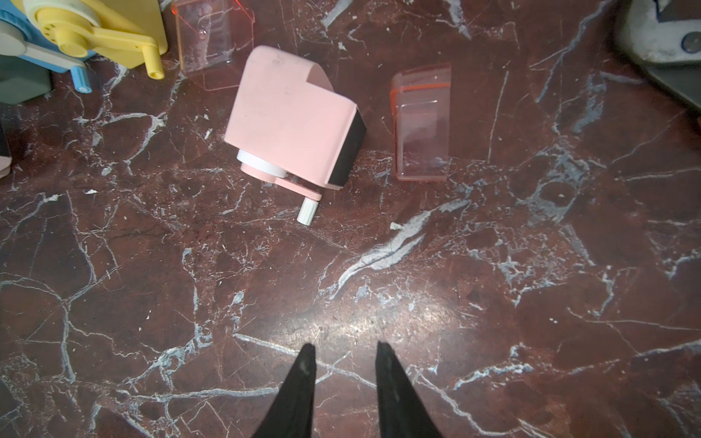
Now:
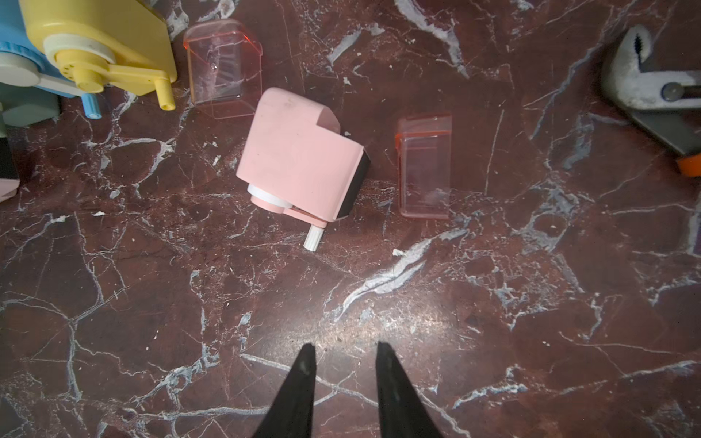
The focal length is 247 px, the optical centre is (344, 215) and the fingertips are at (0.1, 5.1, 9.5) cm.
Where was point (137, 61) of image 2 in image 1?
[123, 26]
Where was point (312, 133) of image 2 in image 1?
[302, 91]
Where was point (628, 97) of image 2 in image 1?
[645, 50]
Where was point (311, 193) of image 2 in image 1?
[302, 156]
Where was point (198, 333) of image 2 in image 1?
[191, 312]
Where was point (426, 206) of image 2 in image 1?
[424, 170]
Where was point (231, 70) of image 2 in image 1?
[222, 40]
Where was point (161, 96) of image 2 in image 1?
[148, 63]
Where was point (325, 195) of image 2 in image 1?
[317, 158]
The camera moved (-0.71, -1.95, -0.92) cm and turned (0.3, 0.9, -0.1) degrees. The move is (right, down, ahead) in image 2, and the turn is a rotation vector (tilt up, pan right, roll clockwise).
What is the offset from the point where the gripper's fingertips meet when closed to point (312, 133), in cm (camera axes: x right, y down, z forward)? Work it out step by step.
In image 1: (302, 91)
Lens distortion: small
With the camera's turn undone = (302, 91) rotated by (-0.3, -0.9, 0.1) degrees = (298, 92)
Parallax in y = 92 - 133 = -41 px
Pixels from centre = 92 - 215 = -123 px
Depth = (focal length · move down - pixels from centre · move ahead) / parallax = (247 · (-1.95) - (-123) · (-0.92)) / (-41) = (-481.65 - 113.16) / (-41) = -594.81 / (-41) = 14.5 cm
Right of the camera ≈ -1.9 cm
Down from the camera ≈ -4.5 cm
From the fingertips = (right, down, depth) - fingertips = (-1.9, -4.5, 14.5) - (0.1, 5.1, 9.5) = (-2.0, -9.6, 5.0) cm
Between the fingers? no
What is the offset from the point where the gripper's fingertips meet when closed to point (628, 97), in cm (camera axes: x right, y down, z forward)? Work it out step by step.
In image 1: (645, 50)
Lens distortion: small
With the camera's turn undone = (645, 50) rotated by (-0.3, -0.9, 0.1) degrees = (635, 55)
Parallax in y = 55 - 97 = -42 px
Pixels from centre = 55 - 215 = -160 px
Depth = (focal length · move down - pixels from centre · move ahead) / parallax = (247 · (-1.95) - (-160) · (-0.92)) / (-42) = (-481.65 - 147.2) / (-42) = -628.85 / (-42) = 15.0 cm
Right of the camera ≈ 17.4 cm
Down from the camera ≈ -6.7 cm
From the fingertips = (right, down, depth) - fingertips = (17.4, -6.7, 15.0) - (0.1, 5.1, 9.5) = (17.3, -11.8, 5.5) cm
Between the fingers? no
